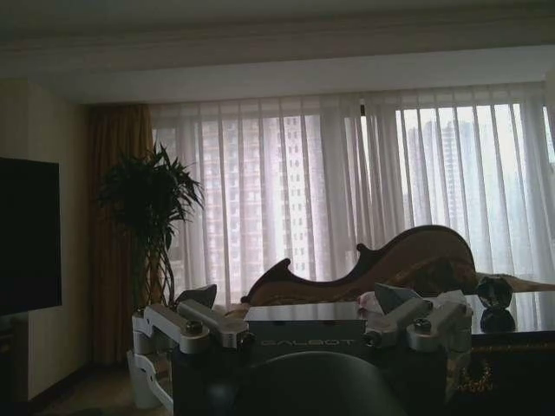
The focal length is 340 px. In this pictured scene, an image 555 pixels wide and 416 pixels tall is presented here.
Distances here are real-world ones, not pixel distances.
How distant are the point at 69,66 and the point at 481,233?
11.639 feet

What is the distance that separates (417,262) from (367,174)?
102.7 centimetres

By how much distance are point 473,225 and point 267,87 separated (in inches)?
87.13

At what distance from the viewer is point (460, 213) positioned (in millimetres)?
3114

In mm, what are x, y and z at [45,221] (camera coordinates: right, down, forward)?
(-1482, 61, 2151)

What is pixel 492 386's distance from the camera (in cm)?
81.8

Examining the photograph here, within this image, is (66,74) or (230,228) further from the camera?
(230,228)

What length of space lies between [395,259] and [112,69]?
2362 millimetres

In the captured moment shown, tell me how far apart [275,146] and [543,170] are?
8.156 feet

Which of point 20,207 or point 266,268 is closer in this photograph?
point 20,207

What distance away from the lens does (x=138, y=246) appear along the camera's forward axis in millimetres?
2345

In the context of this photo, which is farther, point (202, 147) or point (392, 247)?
point (202, 147)

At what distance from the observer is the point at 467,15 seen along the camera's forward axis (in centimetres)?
227.4

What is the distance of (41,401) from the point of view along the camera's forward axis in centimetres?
229.9

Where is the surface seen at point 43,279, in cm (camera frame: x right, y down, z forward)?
(-147.9, 42.7, 213.0)

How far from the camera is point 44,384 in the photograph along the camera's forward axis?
238.3 cm

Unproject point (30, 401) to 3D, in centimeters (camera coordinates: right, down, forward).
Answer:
(-164.0, 125.9, 223.9)

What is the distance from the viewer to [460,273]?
218.2 centimetres

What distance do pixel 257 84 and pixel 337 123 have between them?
0.869 metres

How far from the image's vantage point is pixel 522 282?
1929 millimetres

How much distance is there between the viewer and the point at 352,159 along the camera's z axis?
314.4cm
